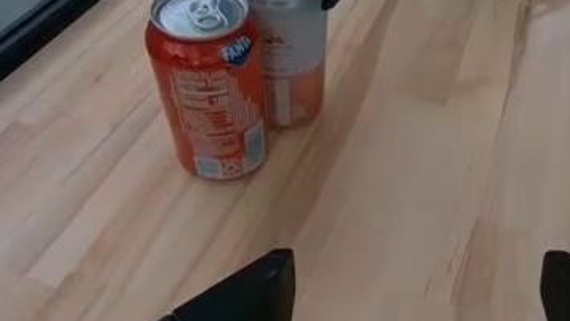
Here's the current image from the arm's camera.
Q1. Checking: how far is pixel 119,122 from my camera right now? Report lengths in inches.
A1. 16.7 in

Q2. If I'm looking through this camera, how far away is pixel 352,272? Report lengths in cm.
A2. 33.0 cm

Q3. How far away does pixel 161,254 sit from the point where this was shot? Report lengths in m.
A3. 0.345 m

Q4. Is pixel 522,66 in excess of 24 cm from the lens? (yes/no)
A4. yes

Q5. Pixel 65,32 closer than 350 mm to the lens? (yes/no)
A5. no

